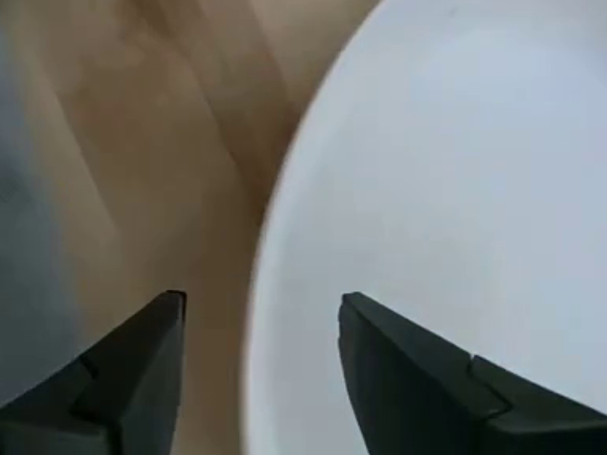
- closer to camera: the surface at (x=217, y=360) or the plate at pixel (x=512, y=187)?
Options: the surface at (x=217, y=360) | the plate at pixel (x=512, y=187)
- the surface at (x=217, y=360)
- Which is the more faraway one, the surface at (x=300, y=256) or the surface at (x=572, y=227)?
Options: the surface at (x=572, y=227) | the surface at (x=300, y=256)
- the surface at (x=572, y=227)
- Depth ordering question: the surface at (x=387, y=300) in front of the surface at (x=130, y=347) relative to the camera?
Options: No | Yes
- No
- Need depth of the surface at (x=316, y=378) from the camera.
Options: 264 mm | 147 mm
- 147 mm
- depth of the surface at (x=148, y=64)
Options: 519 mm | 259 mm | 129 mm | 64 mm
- 129 mm
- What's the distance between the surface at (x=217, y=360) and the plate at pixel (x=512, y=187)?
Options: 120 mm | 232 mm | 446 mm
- 120 mm
